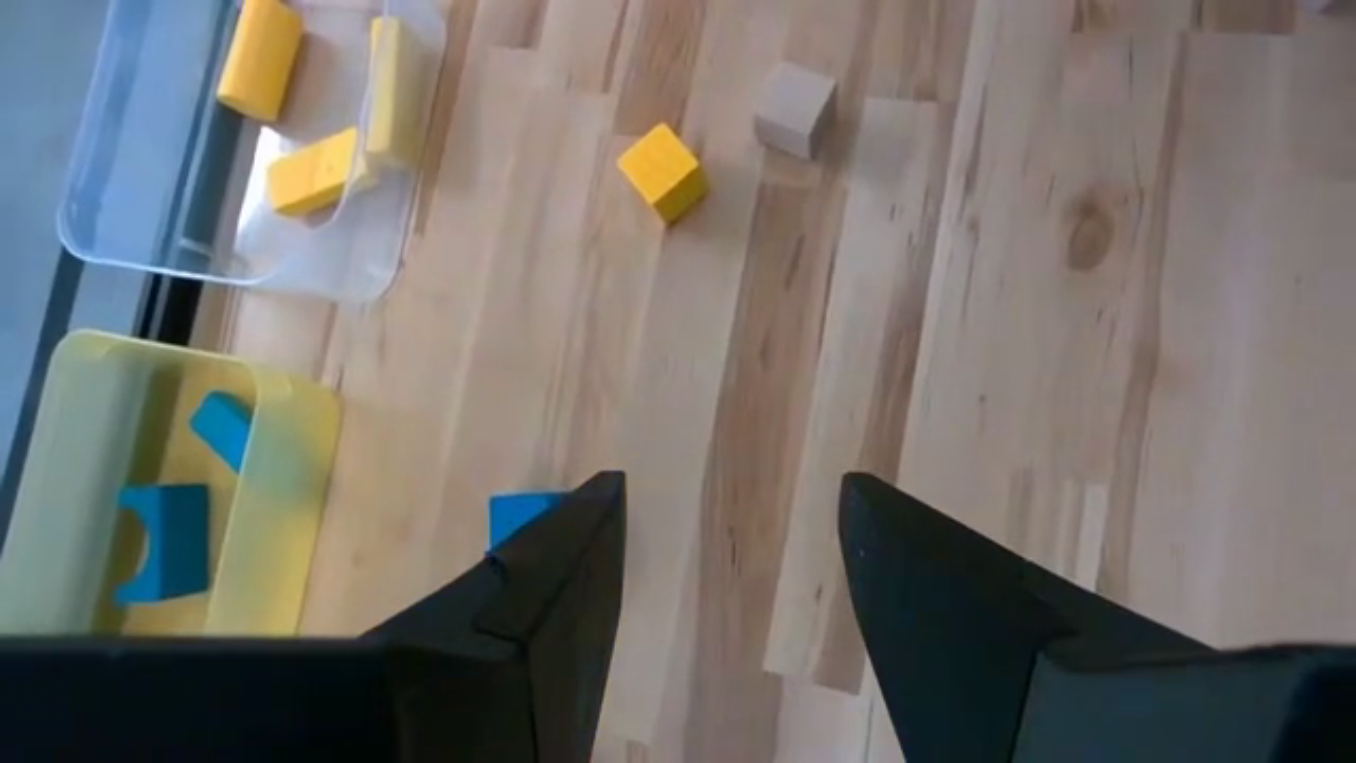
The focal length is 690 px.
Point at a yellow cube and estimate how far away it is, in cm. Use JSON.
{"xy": [662, 168], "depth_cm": 32.0}
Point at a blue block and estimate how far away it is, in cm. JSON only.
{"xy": [166, 507], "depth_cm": 36.3}
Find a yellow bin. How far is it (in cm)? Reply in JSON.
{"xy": [115, 441], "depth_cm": 37.0}
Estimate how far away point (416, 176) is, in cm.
38.0
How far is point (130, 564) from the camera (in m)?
0.388
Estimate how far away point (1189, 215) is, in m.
0.297
